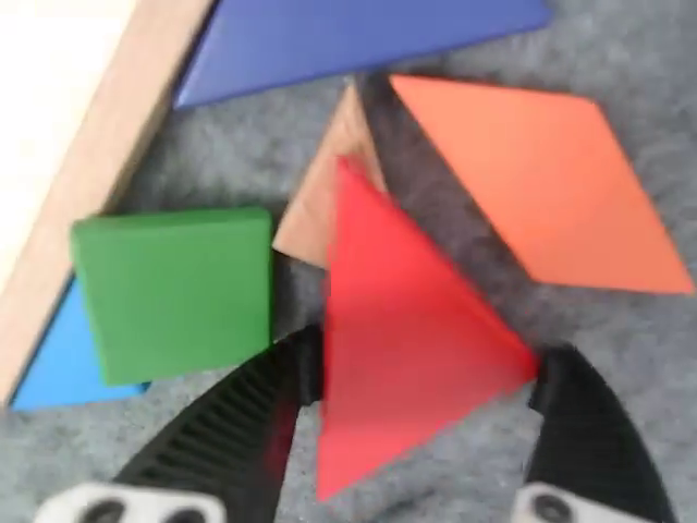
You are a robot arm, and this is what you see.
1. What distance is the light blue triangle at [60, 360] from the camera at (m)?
Roughly 0.111 metres from the viewpoint.
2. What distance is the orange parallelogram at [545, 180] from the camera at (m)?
Roughly 0.090 metres from the viewpoint.
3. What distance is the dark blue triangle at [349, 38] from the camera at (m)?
Roughly 0.081 metres from the viewpoint.
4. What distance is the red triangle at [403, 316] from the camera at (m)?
Roughly 0.104 metres from the viewpoint.
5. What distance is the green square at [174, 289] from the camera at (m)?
Roughly 0.099 metres from the viewpoint.
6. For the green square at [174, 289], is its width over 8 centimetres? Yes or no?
no
